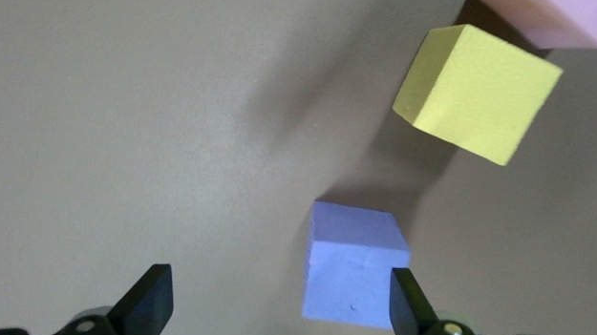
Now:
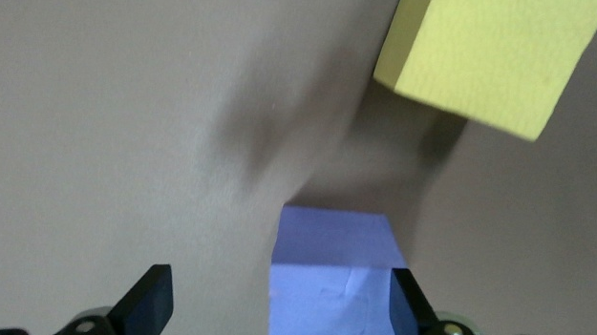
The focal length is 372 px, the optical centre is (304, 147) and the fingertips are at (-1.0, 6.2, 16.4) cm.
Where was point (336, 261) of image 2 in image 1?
[359, 242]
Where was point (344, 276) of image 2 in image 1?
[365, 253]
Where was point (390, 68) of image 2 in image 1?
[408, 107]
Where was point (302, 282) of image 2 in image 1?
[334, 255]
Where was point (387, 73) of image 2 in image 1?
[405, 110]
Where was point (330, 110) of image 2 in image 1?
[358, 130]
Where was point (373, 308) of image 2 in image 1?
[383, 278]
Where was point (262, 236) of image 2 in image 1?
[295, 222]
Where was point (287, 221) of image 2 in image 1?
[319, 212]
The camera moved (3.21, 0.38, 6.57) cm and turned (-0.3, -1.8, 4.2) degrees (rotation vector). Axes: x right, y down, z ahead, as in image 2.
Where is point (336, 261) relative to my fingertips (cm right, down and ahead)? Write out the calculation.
Same point in image 1: (359, 242)
Lens distortion: small
With the camera's turn undone = (359, 242) rotated by (0.3, 1.8, -4.2) degrees = (378, 236)
Disparity in x = 378 - 336 = 42 px
Pixels from centre = 378 - 304 = 74 px
Depth = (focal length · move right - pixels from centre · move ahead) / disparity = (372 · 3.21 - 74 · 6.57) / 42 = (1194.12 - 486.18) / 42 = 707.94 / 42 = 16.9 cm
Right of the camera = (x - centre x) · depth / focal length = (336 - 304) · 16.9 / 372 = 1.5 cm
Down from the camera = (y - centre y) · depth / focal length = (261 - 147) · 16.9 / 372 = 5.2 cm
Offset = (right, down, depth) - fingertips = (1.5, 5.2, 16.9) - (-1.0, 6.2, 16.4) = (2.5, -1.0, 0.5) cm
Between the fingers? maybe
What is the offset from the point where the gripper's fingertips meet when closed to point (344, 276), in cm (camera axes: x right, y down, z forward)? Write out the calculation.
Same point in image 1: (365, 253)
Lens distortion: small
With the camera's turn undone = (365, 253) rotated by (0.3, 1.8, -4.2) degrees = (385, 246)
Disparity in x = 385 - 344 = 41 px
Pixels from centre = 385 - 304 = 81 px
Depth = (focal length · move right - pixels from centre · move ahead) / disparity = (372 · 3.21 - 81 · 6.57) / 41 = (1194.12 - 532.17) / 41 = 661.95 / 41 = 16.1 cm
Right of the camera = (x - centre x) · depth / focal length = (344 - 304) · 16.1 / 372 = 1.7 cm
Down from the camera = (y - centre y) · depth / focal length = (276 - 147) · 16.1 / 372 = 5.6 cm
Offset = (right, down, depth) - fingertips = (1.7, 5.6, 16.1) - (-1.0, 6.2, 16.4) = (2.7, -0.6, -0.3) cm
Between the fingers? maybe
